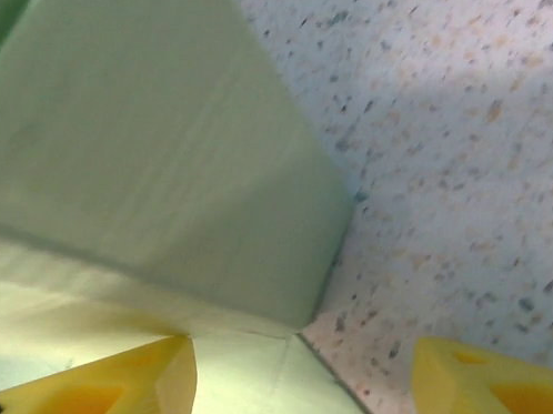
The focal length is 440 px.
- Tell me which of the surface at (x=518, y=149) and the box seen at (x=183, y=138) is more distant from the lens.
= surface at (x=518, y=149)
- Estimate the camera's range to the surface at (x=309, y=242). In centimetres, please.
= 11.0
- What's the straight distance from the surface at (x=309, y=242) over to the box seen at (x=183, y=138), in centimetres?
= 5.5
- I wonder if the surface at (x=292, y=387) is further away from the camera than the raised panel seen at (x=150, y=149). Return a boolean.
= true
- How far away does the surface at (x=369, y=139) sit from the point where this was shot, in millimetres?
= 129
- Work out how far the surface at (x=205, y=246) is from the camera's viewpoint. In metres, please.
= 0.076
